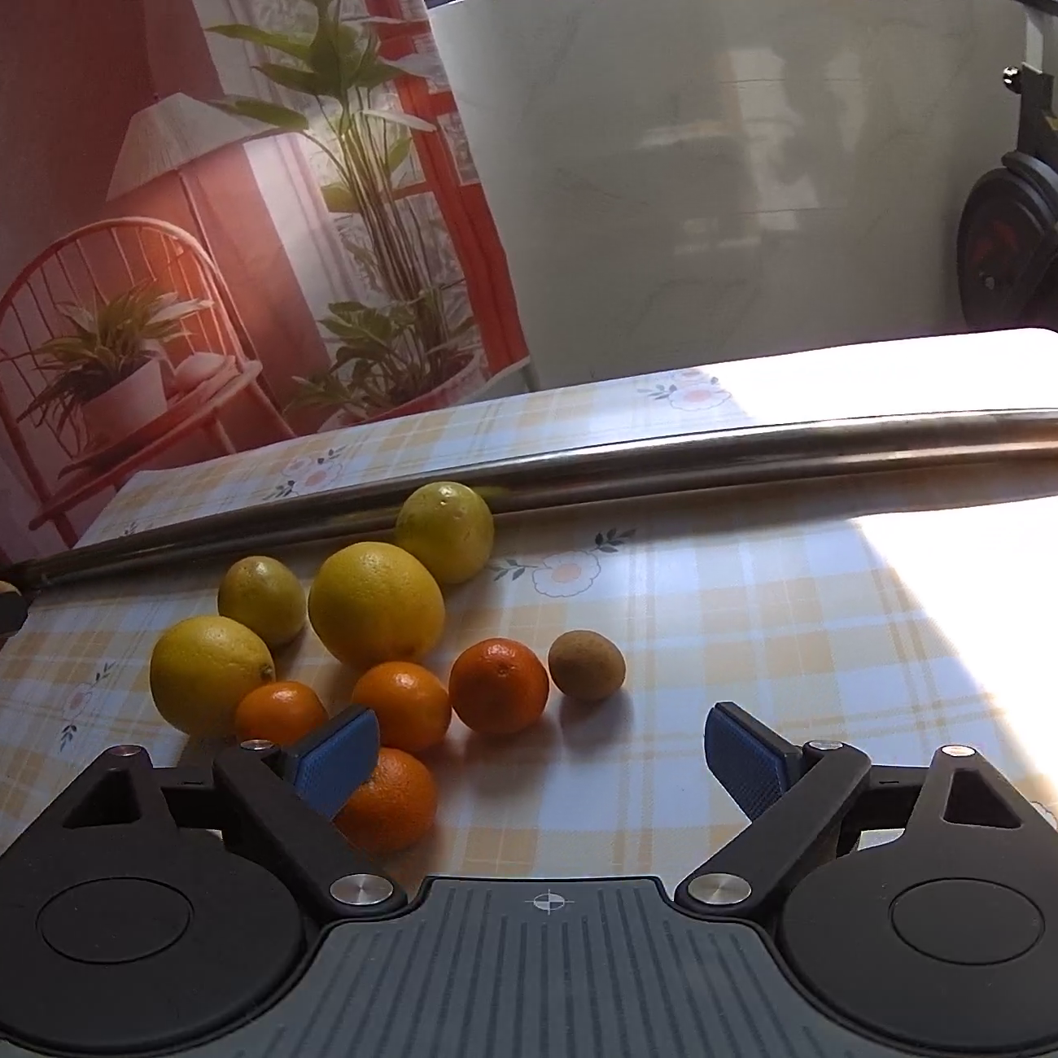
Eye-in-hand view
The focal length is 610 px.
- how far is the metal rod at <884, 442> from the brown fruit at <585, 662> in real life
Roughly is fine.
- The metal rod at <884, 442> lies at a distance from the brown fruit at <585, 662> of about 18 centimeters.
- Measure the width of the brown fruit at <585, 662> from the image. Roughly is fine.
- The true width of the brown fruit at <585, 662> is 3 centimeters.
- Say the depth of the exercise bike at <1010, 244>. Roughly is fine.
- The depth at the exercise bike at <1010, 244> is 73 centimeters.
